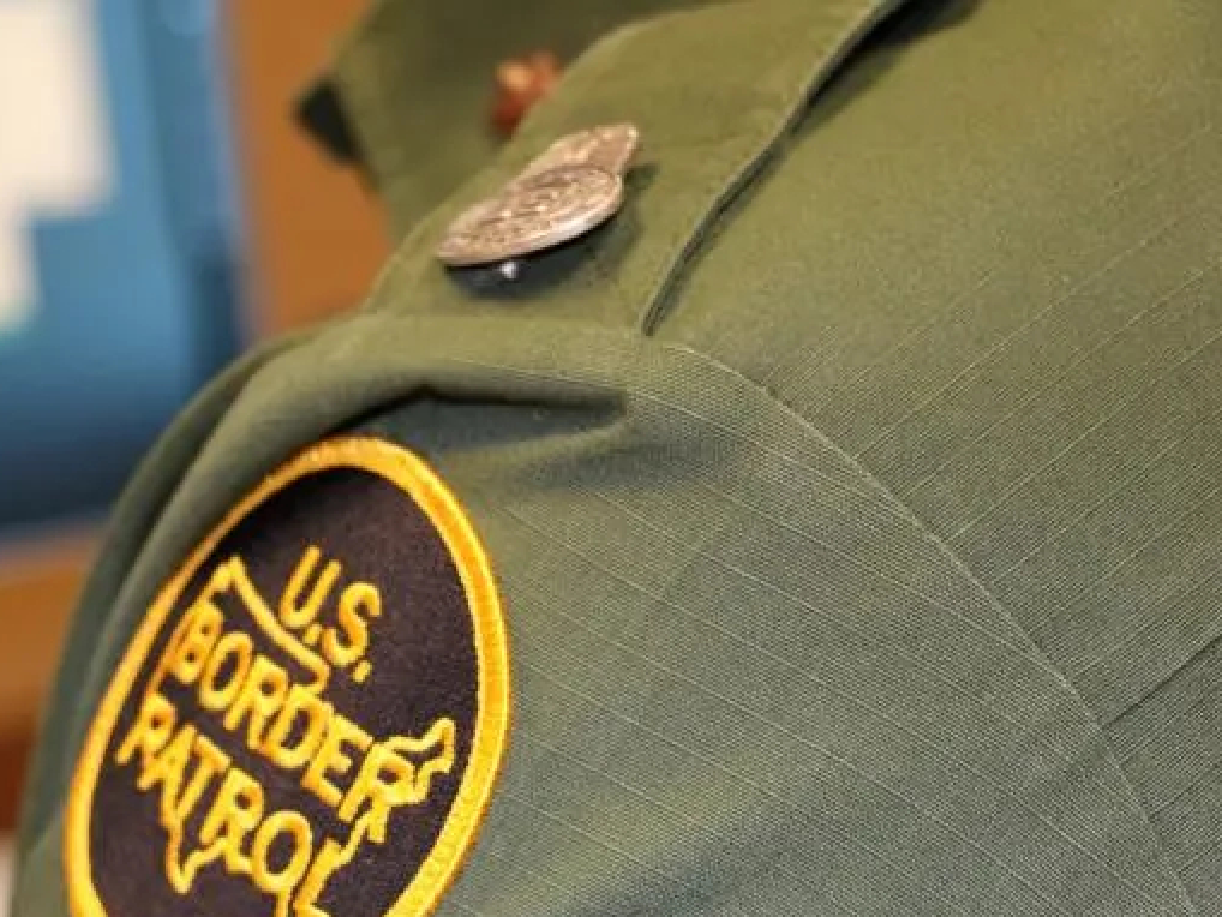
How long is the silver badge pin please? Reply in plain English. It's 3.8 cm long.
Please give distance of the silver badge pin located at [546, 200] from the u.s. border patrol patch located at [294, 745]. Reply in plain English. Straight line: 9.8 cm.
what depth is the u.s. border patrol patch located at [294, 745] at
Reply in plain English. Its depth is about 53.6 cm.
